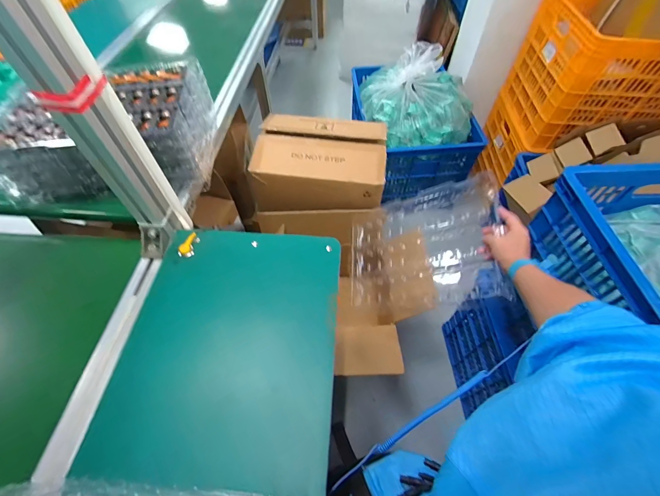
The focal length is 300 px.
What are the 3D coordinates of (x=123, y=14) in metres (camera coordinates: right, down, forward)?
(-1.300, -1.468, 1.915)

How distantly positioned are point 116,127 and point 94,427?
385 millimetres

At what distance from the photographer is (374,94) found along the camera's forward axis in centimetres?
142.2

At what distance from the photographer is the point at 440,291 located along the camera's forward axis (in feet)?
2.239

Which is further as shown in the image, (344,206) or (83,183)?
(344,206)

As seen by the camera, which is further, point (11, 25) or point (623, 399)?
point (11, 25)

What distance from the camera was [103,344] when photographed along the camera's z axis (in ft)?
1.443

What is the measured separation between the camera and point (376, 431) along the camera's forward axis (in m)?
1.062

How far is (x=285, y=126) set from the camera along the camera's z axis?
101.3 centimetres

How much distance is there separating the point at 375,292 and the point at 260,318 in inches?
12.91

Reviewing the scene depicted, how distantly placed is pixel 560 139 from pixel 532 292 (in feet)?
4.056

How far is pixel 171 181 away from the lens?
0.632m

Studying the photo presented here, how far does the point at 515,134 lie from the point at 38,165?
69.66 inches

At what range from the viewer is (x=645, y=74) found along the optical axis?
1171 mm

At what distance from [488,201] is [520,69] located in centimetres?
128.8

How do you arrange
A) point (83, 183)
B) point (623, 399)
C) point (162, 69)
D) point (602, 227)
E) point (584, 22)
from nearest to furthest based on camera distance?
point (623, 399)
point (602, 227)
point (83, 183)
point (162, 69)
point (584, 22)

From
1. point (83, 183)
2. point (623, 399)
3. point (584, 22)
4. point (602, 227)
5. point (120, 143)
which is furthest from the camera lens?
point (584, 22)

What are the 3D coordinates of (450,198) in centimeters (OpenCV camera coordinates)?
(28.3, -11.5, 71.7)

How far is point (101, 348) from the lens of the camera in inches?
17.16

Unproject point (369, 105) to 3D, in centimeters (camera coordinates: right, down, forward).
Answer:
(18.0, -65.4, 139.7)

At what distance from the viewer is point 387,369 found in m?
0.772

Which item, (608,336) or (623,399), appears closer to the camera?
(623,399)

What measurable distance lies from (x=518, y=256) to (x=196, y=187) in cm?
64.5
